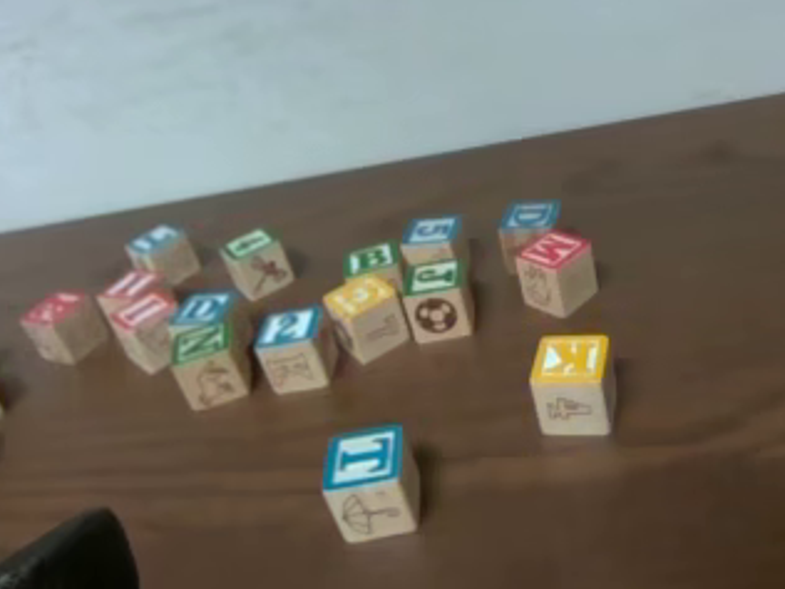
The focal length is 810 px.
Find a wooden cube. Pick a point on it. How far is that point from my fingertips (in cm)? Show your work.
Where the fingertips would meet: at (511, 561), depth ~ 9.5 cm
Wooden cube: at (368, 470), depth ~ 30.4 cm
Forward = object depth - fingertip depth = 30.4 - 9.5 = 20.9 cm
Right of the fingertips ~ -5.4 cm
Down from the fingertips ~ 4.3 cm
Total distance = sqrt(forward**2 + right**2 + down**2) = sqrt(20.9**2 + (-5.4)**2 + 4.3**2) = 22.0 cm
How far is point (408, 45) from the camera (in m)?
0.573
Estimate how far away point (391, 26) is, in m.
0.566
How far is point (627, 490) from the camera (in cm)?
31.2
